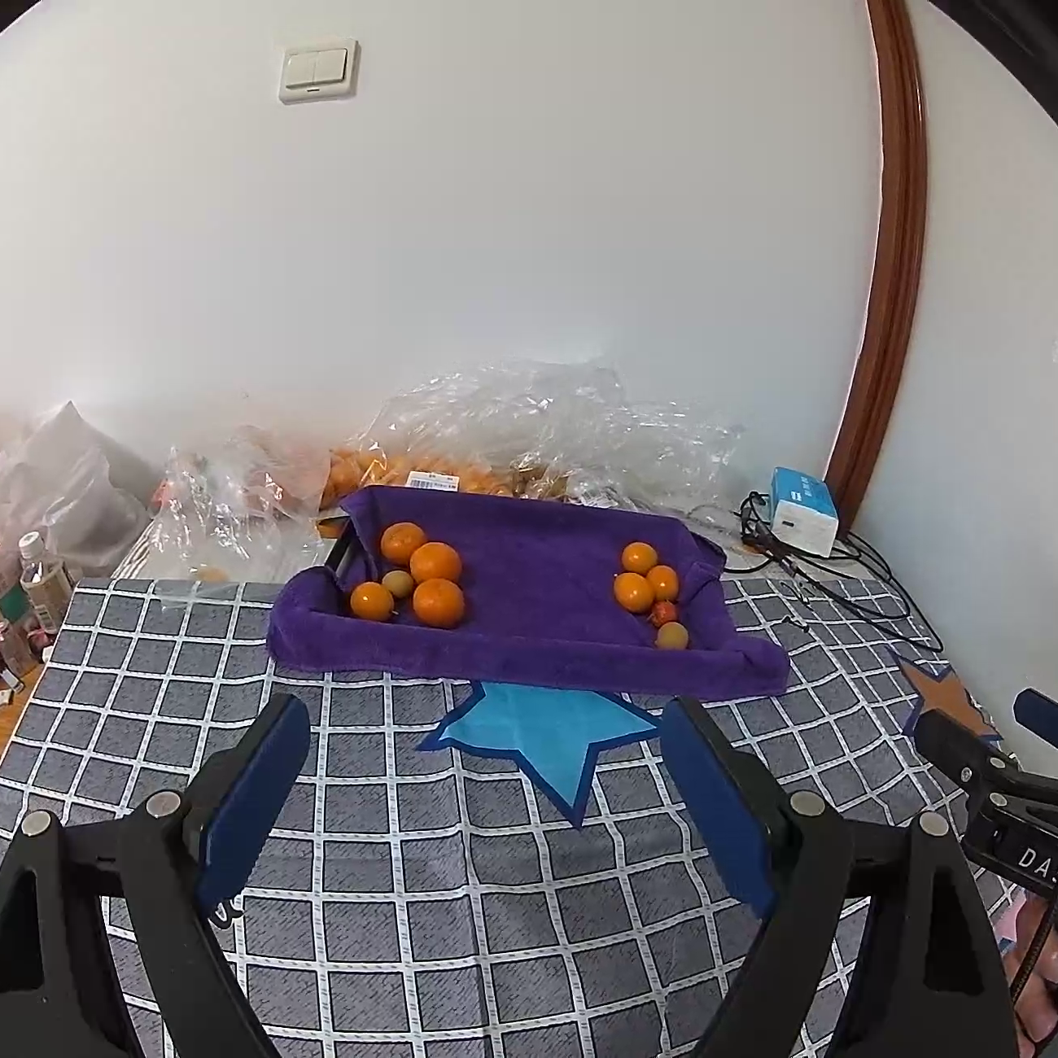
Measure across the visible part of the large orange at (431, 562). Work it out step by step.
True span ≈ 4.1 cm
Edge pixels: (409, 564), (460, 560)
Span in pixels = sqrt((460 - 409)^2 + (564 - 560)^2) = 51 px
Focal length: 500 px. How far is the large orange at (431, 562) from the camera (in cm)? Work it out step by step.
Distance = focal length * true span / span in pixels = 500 * 4.1 / 51 = 40.2 cm
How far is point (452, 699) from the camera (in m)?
0.330
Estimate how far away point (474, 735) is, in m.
0.308
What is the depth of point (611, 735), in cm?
31.6
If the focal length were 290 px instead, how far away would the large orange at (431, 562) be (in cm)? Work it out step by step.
Distance = focal length * true span / span in pixels = 290 * 4.1 / 51 = 23.3 cm
